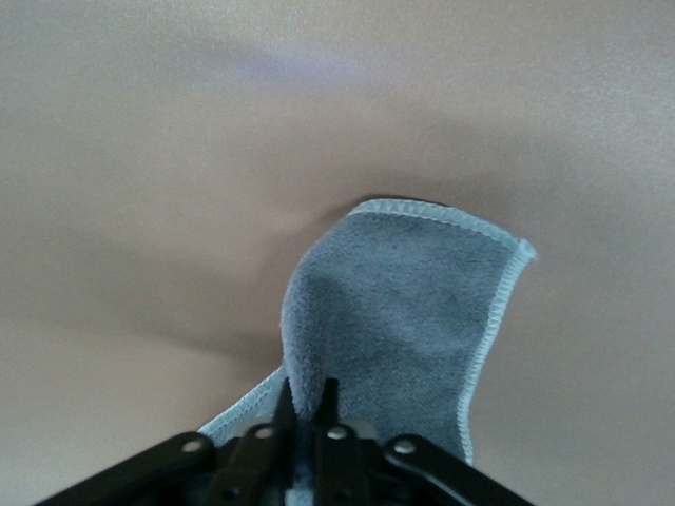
Operator: From this vantage point, how far off is the spot at pixel (531, 372)?
[A] 15 in [B] 4 in [C] 2 in [D] 8 in
Robot: [D]
Operator: For this image, determine the depth of the towel seen at (411, 317).
[A] 7 in [B] 3 in
Robot: [A]
Operator: Find the distance between the spot at pixel (473, 383) and the camera.
[A] 7 in [B] 2 in [C] 4 in
Robot: [A]
Operator: Range to the spot at pixel (165, 435)?
[A] 9 in [B] 4 in [C] 6 in
Robot: [A]
Operator: What is the Euclidean distance between the towel seen at (411, 317) and the spot at pixel (314, 384)?
[A] 2 in [B] 4 in
Robot: [A]
Operator: What's the z-distance of the spot at pixel (73, 431) from the camera?
[A] 14 in [B] 9 in
Robot: [B]
